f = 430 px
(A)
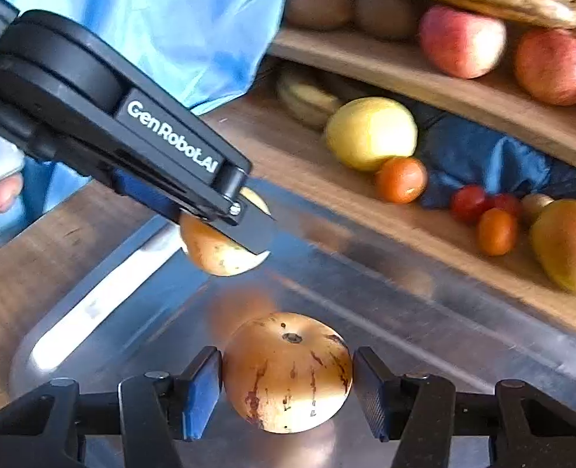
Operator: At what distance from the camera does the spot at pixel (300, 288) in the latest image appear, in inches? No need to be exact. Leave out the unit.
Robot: 10
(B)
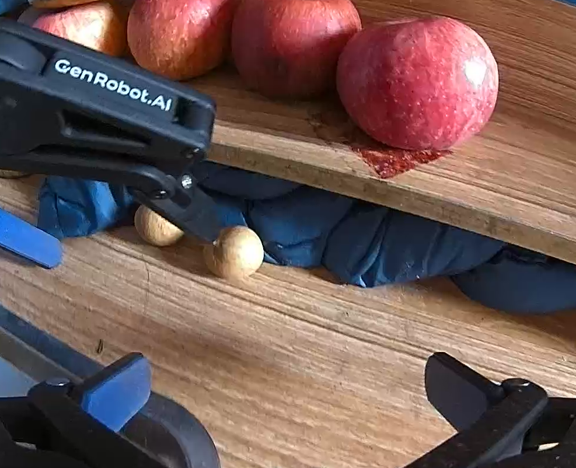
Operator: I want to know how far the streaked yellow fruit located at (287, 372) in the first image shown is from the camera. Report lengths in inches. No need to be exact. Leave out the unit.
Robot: 5
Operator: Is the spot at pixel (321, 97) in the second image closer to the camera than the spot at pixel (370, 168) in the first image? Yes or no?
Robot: Yes.
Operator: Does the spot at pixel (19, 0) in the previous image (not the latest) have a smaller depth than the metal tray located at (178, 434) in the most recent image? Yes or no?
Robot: No.
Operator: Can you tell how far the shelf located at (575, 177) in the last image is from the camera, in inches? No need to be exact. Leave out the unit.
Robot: 7
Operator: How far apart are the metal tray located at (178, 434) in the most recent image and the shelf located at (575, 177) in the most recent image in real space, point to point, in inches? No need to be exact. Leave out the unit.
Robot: 8
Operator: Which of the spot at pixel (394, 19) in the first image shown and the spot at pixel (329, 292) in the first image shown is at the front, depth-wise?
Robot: spot at pixel (329, 292) in the first image shown
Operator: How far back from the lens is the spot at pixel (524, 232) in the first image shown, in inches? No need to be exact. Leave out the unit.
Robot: 11
